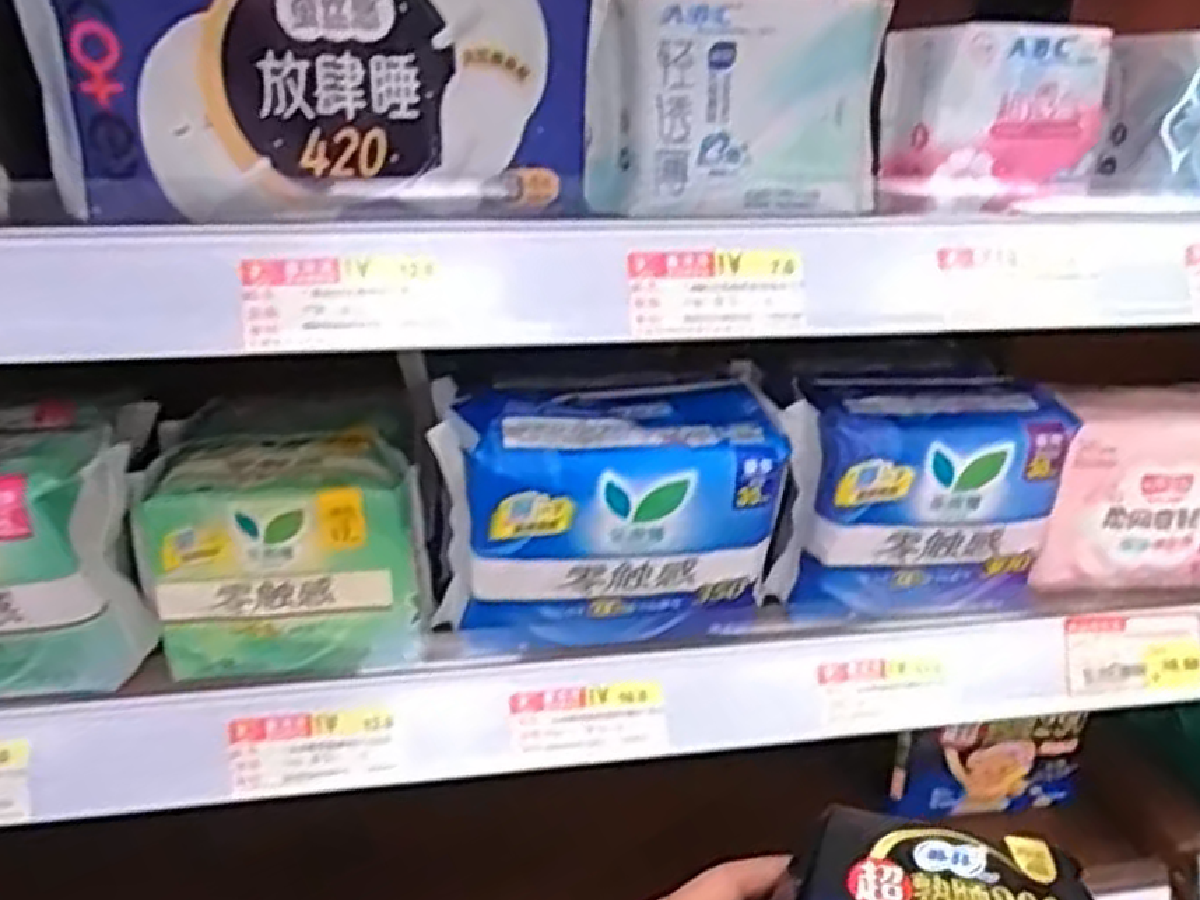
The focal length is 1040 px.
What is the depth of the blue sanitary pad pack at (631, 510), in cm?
42.7
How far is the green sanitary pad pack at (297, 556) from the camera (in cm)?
43.8
